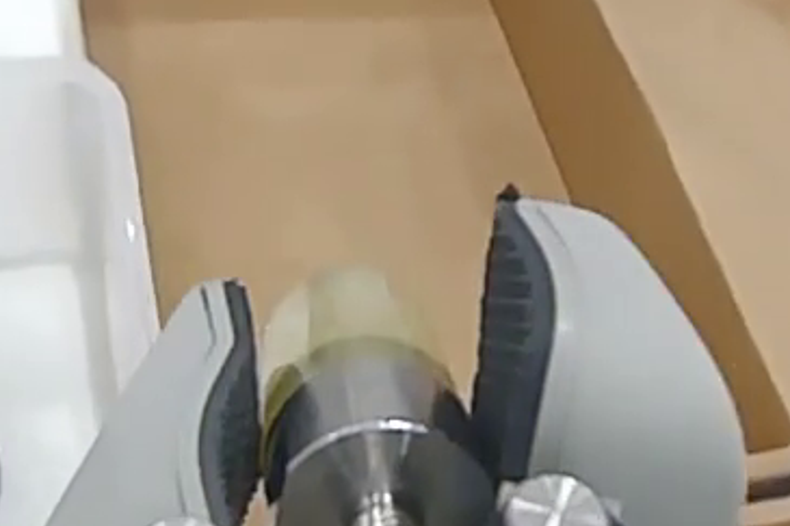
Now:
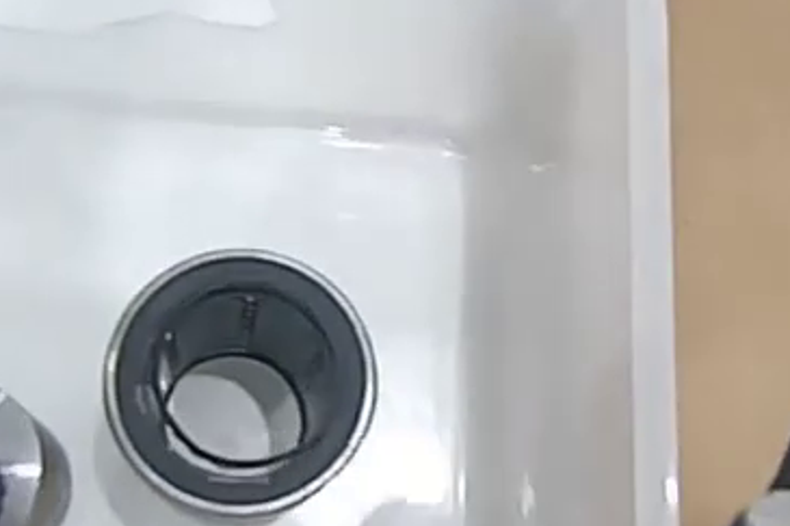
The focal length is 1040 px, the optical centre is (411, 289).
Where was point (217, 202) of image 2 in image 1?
out of view
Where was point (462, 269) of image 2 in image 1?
[81, 347]
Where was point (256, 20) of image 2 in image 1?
out of view
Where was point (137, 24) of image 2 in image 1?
out of view
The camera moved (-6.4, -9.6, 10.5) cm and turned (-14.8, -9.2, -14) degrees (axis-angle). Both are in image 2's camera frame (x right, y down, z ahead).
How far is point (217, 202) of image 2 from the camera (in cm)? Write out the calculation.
Match in image 1: out of view, so can't triangulate
Depth ≈ 28.0 cm
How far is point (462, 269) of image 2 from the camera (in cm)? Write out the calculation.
Match in image 1: (81, 347)
Lens distortion: small
Corrected for the turn = (81, 347) rotated by (14.8, 9.2, 14) degrees = (279, 19)
Disparity in y = 19 − 269 = -250 px
Pixels from centre = 19 − 289 = -270 px
Depth = (focal length × move down − pixels from centre × move ahead) / disparity = (1040 × (-9.6) − (-270) × 10.5) / (-250) = (-9984 − (-2835)) / (-250) = -7149 / (-250) = 28.6 cm
